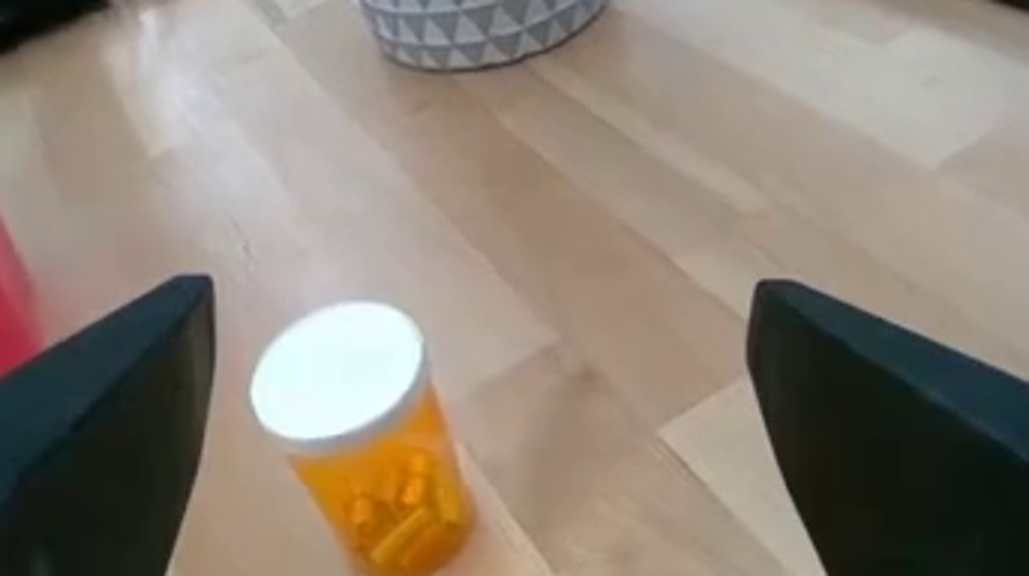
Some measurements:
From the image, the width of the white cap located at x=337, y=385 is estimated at 4.5 cm.
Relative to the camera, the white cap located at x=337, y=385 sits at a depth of 23.7 cm.
